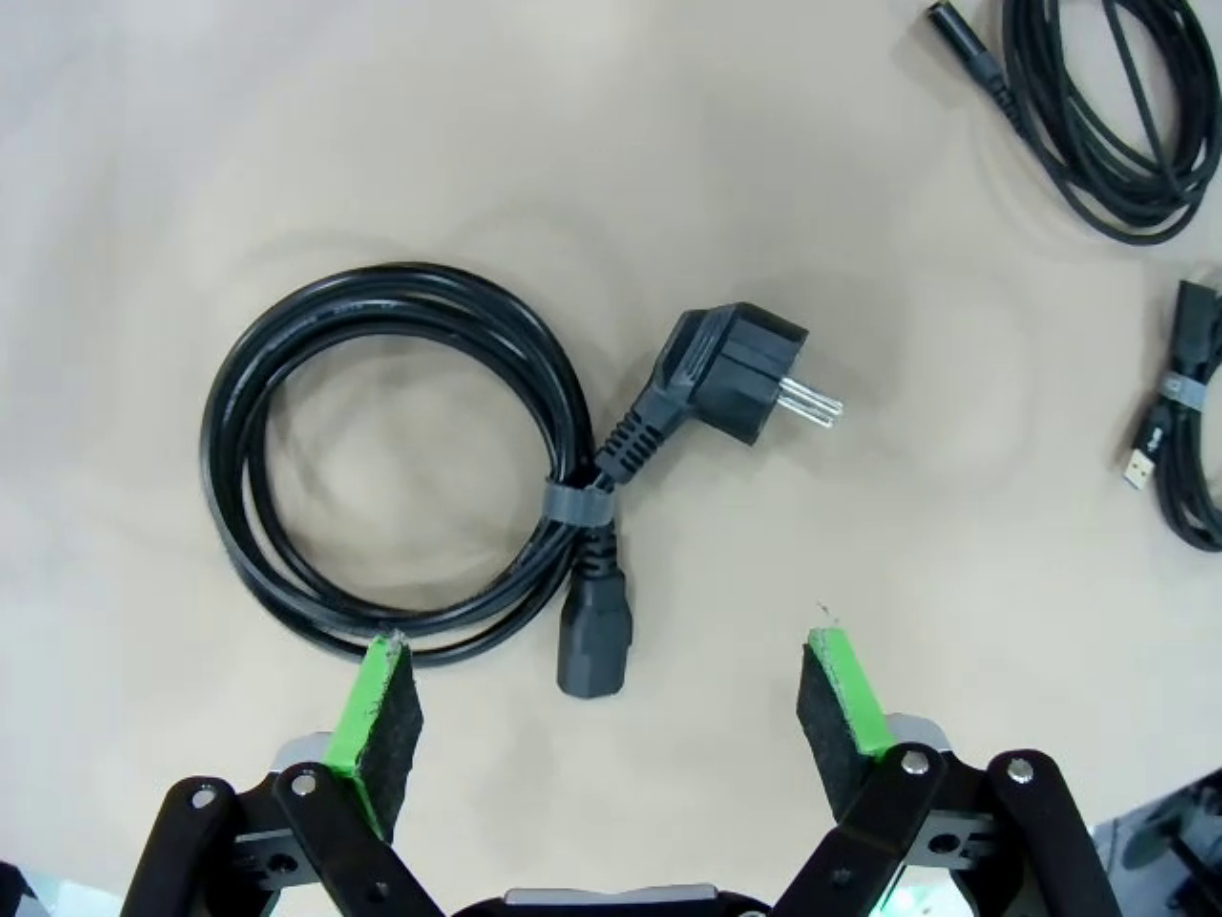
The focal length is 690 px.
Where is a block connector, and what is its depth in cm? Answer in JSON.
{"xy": [589, 648], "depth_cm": 21.3}
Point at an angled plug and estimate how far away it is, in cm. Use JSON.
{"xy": [747, 373], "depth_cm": 18.2}
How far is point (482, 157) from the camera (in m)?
0.193
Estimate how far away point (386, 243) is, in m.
0.198
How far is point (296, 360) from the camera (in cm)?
19.3
